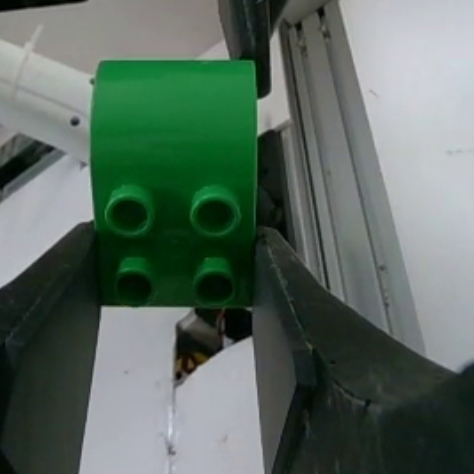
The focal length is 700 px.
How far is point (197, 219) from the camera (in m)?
0.135
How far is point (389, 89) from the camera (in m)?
0.585
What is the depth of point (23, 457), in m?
0.084
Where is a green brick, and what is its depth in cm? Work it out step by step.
Pixel: (174, 203)
Endpoints: (173, 61), (173, 306)
Size in the image = 306 − 61 = 245 px
Physical size ≈ 4.9 cm
Distance from the camera = focal length × physical size / size in the image = 700 × 4.9 / 245 = 14.0 cm
